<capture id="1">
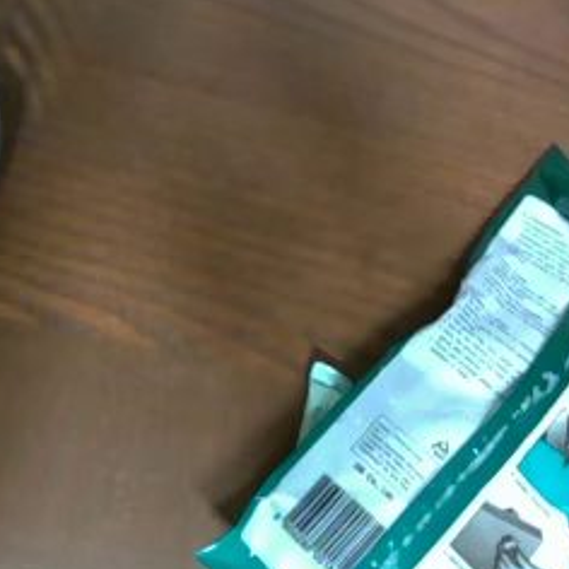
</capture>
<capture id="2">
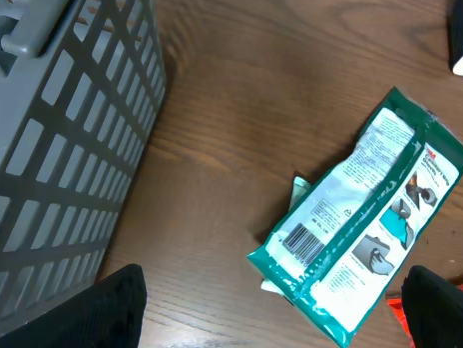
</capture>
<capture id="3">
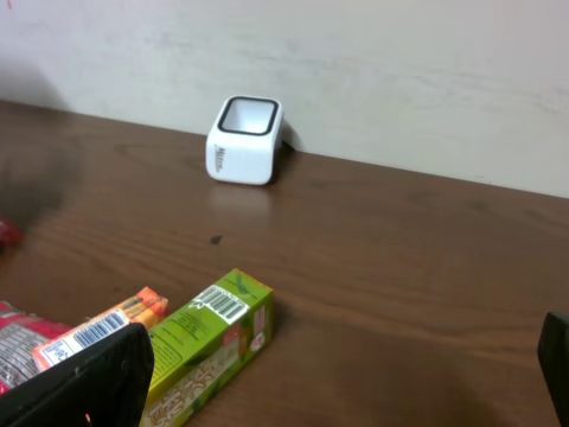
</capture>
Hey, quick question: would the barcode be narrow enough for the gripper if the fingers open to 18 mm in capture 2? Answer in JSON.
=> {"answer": false}
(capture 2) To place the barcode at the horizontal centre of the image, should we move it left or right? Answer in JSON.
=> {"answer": "left"}
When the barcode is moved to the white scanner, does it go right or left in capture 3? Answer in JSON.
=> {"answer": "right"}
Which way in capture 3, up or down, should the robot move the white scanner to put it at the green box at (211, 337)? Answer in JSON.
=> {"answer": "down"}
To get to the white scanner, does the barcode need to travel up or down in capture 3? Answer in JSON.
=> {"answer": "up"}
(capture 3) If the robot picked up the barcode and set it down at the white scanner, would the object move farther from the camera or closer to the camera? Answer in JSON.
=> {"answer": "farther"}
